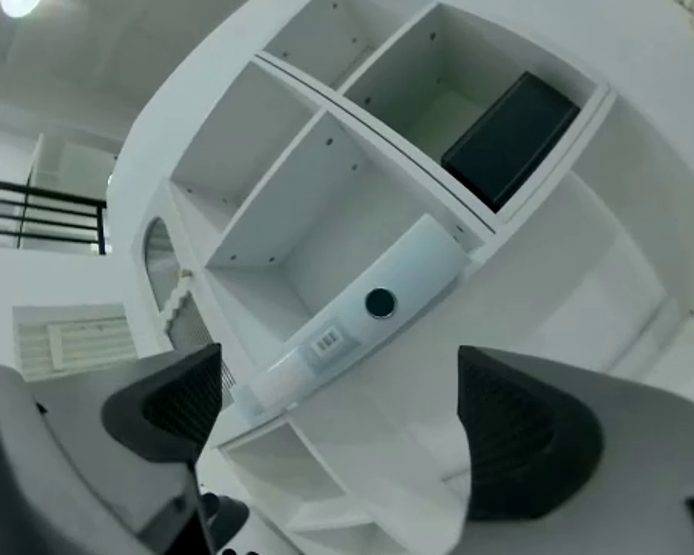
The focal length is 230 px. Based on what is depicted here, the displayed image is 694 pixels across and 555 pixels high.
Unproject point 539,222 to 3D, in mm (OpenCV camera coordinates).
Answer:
(412, -102, 410)

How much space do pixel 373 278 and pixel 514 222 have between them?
17.6 centimetres

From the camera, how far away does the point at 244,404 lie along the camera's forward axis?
268 millimetres

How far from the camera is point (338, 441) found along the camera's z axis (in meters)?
0.394

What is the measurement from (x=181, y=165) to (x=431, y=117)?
0.675 m

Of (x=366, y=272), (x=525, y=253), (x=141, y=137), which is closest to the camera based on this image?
(x=366, y=272)

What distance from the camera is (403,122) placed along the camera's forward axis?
0.459 metres

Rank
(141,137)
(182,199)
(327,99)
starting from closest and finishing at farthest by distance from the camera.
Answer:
1. (327,99)
2. (182,199)
3. (141,137)

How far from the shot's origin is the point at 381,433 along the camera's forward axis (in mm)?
490

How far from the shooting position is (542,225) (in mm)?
408

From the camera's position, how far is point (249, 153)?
0.616m

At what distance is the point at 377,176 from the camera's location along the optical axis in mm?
534

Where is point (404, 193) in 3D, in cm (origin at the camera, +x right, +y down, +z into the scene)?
(13.7, -19.4, 51.1)

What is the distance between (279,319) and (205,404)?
45.7 cm

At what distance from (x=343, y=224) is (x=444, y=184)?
346 mm

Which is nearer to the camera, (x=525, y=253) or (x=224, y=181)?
(x=525, y=253)

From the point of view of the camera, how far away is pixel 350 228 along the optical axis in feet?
1.866

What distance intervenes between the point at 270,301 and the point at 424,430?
0.491 m

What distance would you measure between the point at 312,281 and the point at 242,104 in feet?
1.689

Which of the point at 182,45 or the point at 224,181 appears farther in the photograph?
the point at 182,45

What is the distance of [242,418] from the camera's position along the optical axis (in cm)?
39.1

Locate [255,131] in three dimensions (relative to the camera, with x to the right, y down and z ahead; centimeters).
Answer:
(-27.0, -42.1, 56.7)

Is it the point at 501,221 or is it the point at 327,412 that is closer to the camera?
the point at 501,221
